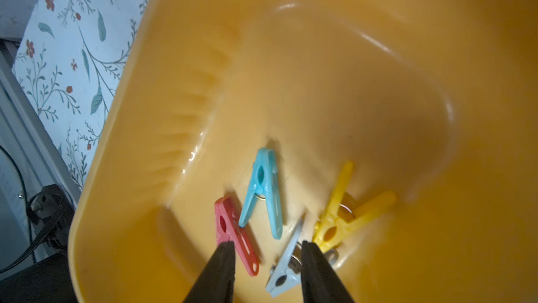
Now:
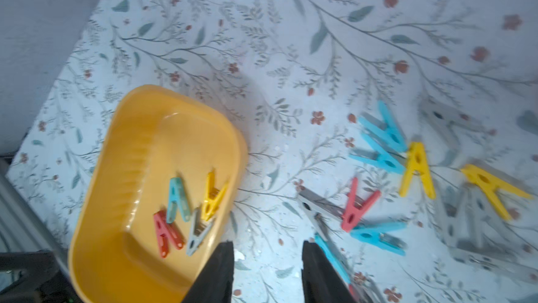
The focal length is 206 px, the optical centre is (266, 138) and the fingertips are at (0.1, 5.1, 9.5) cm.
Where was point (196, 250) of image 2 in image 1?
[287, 292]
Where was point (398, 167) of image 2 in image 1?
out of view
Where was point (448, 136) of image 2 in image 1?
out of view
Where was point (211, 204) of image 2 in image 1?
[340, 228]
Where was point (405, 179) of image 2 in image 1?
out of view
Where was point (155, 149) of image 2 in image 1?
[230, 81]
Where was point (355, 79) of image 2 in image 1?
out of view
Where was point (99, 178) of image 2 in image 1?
[124, 118]
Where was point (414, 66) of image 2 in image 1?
out of view
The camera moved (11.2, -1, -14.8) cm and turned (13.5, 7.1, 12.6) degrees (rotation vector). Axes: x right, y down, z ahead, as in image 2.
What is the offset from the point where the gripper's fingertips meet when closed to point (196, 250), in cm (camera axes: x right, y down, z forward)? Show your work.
In image 1: (287, 292)
Lens distortion: small
With the camera's turn undone = (287, 292) rotated by (-13.5, -7.1, -12.6) degrees = (310, 373)
Parallax in y = 373 - 250 = 123 px
Pixels from centre = 373 - 138 = 235 px
Depth = (focal length * move down - pixels from centre * move ahead) / parallax = (206 * (-1) - 235 * (-14.8)) / 123 = (-206 - (-3478)) / 123 = 3272 / 123 = 26.6 cm
Right of the camera ~ -9.0 cm
Down from the camera ~ 13.4 cm
From the fingertips = (right, down, depth) - fingertips = (-9.0, 13.4, 26.6) - (0.1, 5.1, 9.5) = (-9.1, 8.3, 17.1) cm
Between the fingers? no
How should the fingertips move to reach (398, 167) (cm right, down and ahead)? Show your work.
In image 1: out of view, so can't triangulate
Estimated depth ~ 21.9 cm
Right of the camera ~ 14.1 cm
Down from the camera ~ 2.9 cm
From the fingertips = (right, down, depth) - fingertips = (14.1, 2.9, 21.9) - (0.1, 5.1, 9.5) = (14.0, -2.2, 12.4) cm
Between the fingers? no
